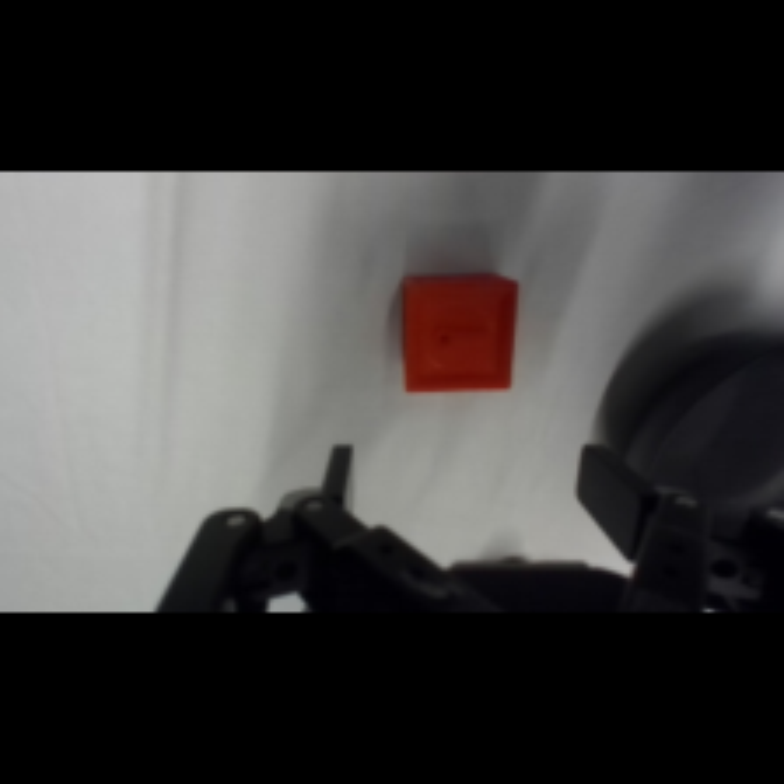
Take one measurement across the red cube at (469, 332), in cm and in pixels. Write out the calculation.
Actual size ≈ 5.5 cm
Opposite edges: (404, 332), (512, 332)
Size in the image = 512 − 404 = 108 px
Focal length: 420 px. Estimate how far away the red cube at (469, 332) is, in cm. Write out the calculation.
Distance from the camera = focal length × actual size ÷ size in the image = 420 × 5.5 ÷ 108 = 21.4 cm
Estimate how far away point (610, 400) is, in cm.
27.3
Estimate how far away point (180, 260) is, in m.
0.252
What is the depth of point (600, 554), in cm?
31.2
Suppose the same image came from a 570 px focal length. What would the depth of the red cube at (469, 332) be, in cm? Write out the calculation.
Distance from the camera = focal length × actual size ÷ size in the image = 570 × 5.5 ÷ 108 = 29.0 cm
